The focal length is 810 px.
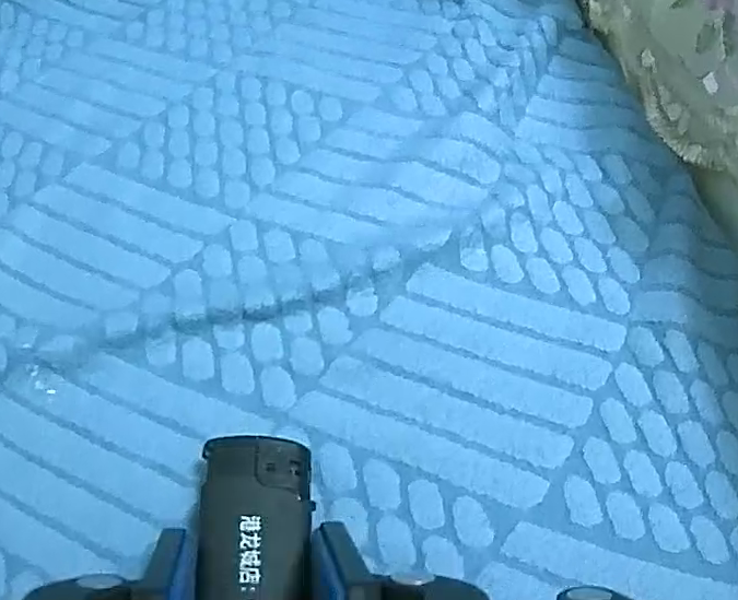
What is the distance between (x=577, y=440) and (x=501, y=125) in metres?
0.115

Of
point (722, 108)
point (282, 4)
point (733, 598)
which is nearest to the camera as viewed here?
point (733, 598)

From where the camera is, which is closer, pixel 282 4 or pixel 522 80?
pixel 522 80

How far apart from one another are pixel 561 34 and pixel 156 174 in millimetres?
159

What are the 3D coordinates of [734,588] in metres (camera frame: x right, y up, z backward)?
(0.087, -0.064, -0.167)

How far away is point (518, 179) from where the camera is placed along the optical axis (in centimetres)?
24.7

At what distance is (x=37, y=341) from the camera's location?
0.204 meters

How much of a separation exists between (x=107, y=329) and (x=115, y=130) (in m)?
0.089

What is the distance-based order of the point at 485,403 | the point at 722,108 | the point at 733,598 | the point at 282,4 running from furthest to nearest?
the point at 282,4 → the point at 722,108 → the point at 485,403 → the point at 733,598

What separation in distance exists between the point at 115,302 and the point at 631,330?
0.140 m

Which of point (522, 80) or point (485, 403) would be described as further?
point (522, 80)

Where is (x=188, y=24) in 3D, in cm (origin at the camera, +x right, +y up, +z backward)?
(-6.8, 11.0, -30.4)

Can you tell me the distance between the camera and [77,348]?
20.3 centimetres

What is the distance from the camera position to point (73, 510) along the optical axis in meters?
0.174

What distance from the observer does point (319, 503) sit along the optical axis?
0.177 metres

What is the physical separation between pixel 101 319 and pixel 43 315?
1.9 cm

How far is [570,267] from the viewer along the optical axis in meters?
0.225

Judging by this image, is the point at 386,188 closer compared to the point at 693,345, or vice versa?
the point at 693,345

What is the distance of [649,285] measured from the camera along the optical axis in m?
0.221

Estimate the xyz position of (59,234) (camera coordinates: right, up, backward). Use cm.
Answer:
(-9.2, 2.1, -23.3)

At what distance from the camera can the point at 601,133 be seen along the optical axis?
0.856 feet

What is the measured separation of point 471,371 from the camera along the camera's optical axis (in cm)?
20.2

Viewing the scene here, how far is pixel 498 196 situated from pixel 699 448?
9.5 cm
